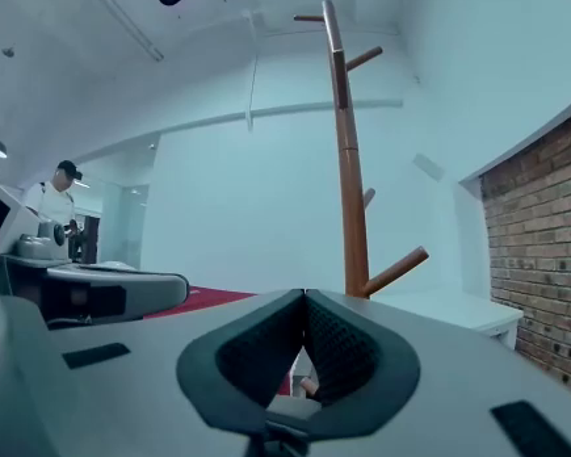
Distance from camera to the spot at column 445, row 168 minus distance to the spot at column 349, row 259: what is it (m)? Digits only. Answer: 0.753
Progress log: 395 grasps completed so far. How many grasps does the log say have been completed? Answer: The log says 395 grasps have been completed.
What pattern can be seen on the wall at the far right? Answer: Rows of bricks
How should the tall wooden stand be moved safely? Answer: Grip it by its main upright and keep it vertical so it doesn't tip over.
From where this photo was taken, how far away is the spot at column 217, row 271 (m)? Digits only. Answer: 1.445
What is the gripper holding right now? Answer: Nothing that can be seen
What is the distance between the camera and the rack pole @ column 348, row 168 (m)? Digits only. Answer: 0.273
